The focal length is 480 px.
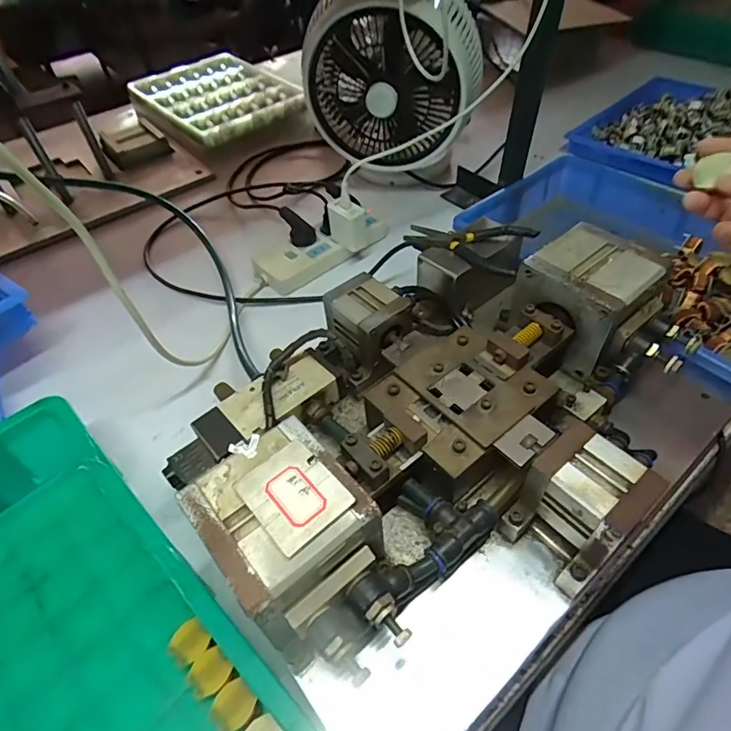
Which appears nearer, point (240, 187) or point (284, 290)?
point (284, 290)

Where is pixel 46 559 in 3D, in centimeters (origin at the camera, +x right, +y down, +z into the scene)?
(-27.0, 16.4, 40.7)

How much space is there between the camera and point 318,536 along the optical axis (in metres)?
0.271

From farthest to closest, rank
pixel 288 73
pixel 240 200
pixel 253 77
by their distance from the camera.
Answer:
pixel 288 73 → pixel 253 77 → pixel 240 200

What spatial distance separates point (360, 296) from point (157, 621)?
1.007ft

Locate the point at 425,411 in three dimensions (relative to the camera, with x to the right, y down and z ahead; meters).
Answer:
(0.046, 0.035, 0.370)

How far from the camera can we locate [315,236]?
64.7 cm

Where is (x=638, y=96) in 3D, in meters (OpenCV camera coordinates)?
(0.455, -0.449, 0.802)

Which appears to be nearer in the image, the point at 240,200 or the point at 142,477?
the point at 142,477

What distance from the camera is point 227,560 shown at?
267 mm

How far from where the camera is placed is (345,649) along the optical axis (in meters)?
0.271

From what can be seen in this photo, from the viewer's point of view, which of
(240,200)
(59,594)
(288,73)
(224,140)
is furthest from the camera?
(288,73)

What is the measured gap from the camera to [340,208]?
2.016 feet

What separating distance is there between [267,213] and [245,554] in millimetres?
587

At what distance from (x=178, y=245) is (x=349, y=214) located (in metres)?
0.286

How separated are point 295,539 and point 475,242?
34.4 centimetres

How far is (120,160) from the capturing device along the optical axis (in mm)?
860

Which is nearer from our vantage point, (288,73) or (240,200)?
(240,200)

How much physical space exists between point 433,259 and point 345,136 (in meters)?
0.373

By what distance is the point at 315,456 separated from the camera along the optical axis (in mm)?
304

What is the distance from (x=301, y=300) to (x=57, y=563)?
14.26 inches

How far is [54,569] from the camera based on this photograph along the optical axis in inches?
15.84

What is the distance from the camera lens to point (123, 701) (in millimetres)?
339
